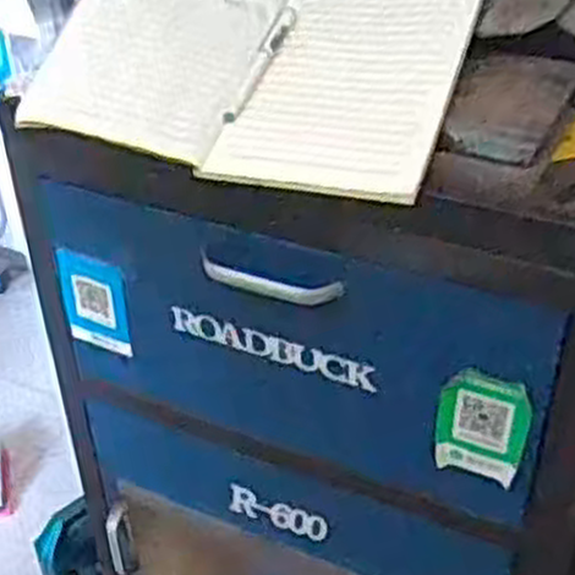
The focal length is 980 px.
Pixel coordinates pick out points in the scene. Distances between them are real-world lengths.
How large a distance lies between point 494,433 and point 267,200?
0.285m

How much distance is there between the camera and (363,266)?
2.740ft

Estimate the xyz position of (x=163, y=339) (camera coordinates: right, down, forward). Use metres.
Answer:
(-0.129, 0.055, 1.012)

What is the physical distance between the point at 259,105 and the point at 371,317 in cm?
20.2

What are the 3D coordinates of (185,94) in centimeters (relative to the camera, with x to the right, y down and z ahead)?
(-8.6, -16.0, 83.4)

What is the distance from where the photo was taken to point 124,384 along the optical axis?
1.087m

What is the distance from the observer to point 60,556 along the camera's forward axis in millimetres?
1621

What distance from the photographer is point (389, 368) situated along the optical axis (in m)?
0.882

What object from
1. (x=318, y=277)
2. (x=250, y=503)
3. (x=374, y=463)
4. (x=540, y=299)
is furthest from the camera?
(x=250, y=503)

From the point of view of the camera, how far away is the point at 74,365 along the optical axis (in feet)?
3.604

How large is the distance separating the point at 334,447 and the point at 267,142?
0.337m

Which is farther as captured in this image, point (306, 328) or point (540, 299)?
point (306, 328)

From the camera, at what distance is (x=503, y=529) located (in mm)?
932

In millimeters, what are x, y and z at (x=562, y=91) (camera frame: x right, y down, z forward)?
(218, -155, 822)

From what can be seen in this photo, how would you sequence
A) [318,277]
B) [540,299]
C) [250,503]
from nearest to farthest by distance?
[540,299], [318,277], [250,503]

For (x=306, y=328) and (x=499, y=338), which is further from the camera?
(x=306, y=328)

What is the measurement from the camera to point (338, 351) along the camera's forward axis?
897 millimetres

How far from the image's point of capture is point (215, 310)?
36.89 inches

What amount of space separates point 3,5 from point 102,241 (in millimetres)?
1187

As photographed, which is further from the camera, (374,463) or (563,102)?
(374,463)

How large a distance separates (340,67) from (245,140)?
10.0 centimetres

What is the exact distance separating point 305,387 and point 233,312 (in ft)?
0.339

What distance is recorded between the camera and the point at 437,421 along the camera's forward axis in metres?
0.890
